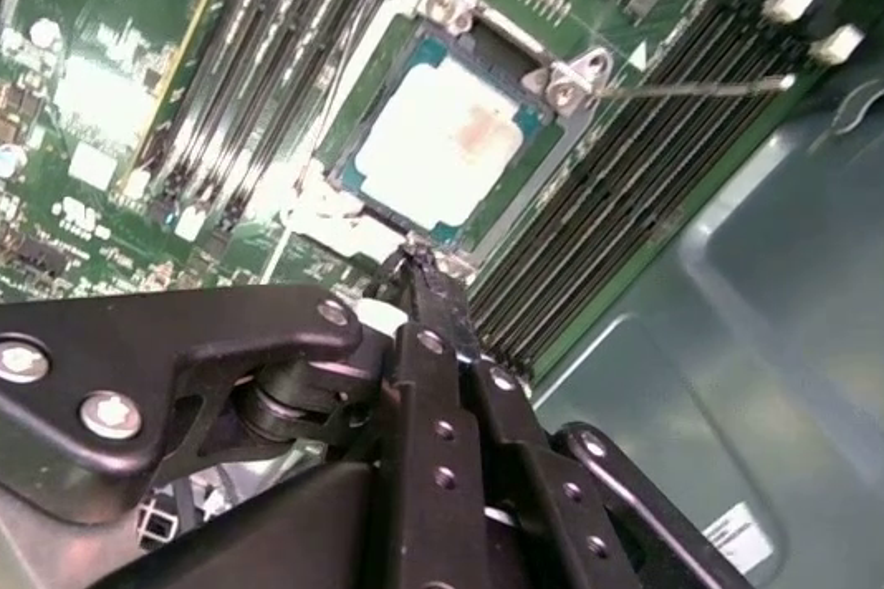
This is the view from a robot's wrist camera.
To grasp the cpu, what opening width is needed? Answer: Approx. 4.4 cm.
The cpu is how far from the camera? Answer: Approx. 21.0 cm.
